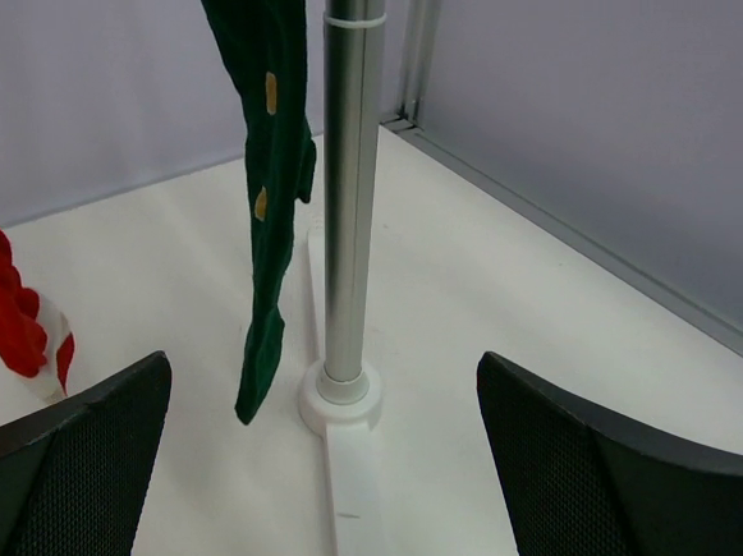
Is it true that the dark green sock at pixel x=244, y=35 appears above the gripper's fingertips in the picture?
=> yes
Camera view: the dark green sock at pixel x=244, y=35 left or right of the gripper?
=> left
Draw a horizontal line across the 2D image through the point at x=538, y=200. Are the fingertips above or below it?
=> below
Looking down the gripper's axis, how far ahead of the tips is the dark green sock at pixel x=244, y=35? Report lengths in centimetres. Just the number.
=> 8.9
